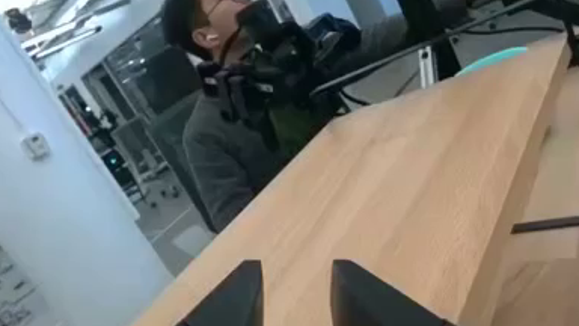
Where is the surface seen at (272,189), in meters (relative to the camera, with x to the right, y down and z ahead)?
(-0.014, 0.021, 0.375)

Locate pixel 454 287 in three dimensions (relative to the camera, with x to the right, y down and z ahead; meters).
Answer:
(0.055, 0.042, 0.166)

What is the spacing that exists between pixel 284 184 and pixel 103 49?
4.987 meters

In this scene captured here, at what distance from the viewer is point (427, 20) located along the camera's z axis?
0.764m

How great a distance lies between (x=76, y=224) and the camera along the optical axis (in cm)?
261.7

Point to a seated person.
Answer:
(219, 154)

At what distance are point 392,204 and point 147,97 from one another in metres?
5.200

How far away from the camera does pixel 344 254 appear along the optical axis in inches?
9.00

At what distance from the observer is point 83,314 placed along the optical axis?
8.820ft

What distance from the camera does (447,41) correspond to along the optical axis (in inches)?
30.65

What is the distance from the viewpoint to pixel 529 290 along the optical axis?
35.6 centimetres

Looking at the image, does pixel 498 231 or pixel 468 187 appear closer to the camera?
pixel 498 231

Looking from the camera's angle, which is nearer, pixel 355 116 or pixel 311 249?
pixel 311 249

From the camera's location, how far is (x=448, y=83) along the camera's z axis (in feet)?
1.232

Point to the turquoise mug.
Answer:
(487,59)

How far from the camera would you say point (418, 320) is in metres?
0.076

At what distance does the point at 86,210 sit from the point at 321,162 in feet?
8.406

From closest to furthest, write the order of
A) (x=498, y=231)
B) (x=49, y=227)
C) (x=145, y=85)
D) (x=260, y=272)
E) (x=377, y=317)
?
1. (x=377, y=317)
2. (x=260, y=272)
3. (x=498, y=231)
4. (x=49, y=227)
5. (x=145, y=85)

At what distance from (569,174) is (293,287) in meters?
0.355
